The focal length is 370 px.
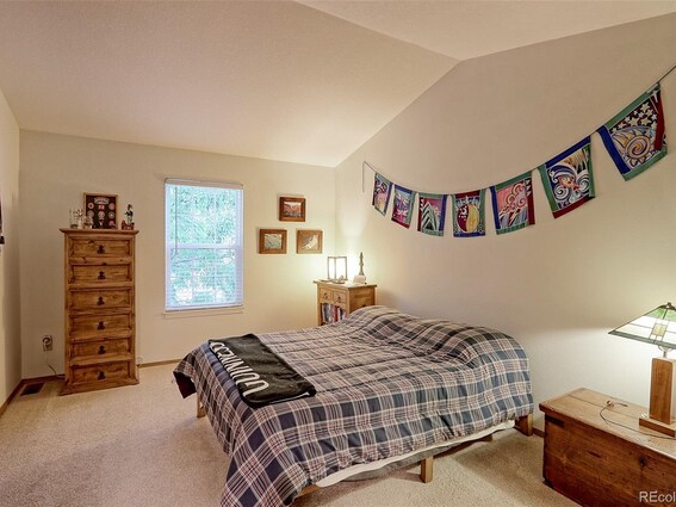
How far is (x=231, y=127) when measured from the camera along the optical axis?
3.54 meters

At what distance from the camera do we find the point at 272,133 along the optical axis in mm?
3731

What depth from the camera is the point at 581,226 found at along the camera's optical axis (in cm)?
230

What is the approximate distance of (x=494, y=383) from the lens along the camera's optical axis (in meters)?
2.24

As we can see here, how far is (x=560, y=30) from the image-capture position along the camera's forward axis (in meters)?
2.22

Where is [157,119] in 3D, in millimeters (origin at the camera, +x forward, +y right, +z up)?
(3297, -1632, 1209)

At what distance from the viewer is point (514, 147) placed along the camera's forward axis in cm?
265

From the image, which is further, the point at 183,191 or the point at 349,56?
the point at 183,191

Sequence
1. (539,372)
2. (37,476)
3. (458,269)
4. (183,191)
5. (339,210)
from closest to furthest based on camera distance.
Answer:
(37,476) → (539,372) → (458,269) → (183,191) → (339,210)

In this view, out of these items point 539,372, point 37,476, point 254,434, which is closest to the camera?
point 254,434

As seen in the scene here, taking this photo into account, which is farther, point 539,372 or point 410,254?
point 410,254

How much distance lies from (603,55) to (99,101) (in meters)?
3.59

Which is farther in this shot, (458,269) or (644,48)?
(458,269)

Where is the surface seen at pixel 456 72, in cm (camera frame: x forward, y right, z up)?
(300, 97, 149)

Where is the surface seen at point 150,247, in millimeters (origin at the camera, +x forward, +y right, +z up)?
(3804, -1958, 62)

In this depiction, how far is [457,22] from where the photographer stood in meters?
2.20

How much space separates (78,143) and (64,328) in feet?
5.74

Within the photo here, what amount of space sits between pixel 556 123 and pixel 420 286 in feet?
5.56

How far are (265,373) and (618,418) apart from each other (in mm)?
1794

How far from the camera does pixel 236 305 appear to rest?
427 centimetres

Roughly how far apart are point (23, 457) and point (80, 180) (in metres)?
2.42

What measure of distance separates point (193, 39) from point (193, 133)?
1.34 metres

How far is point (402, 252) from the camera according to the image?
12.0ft
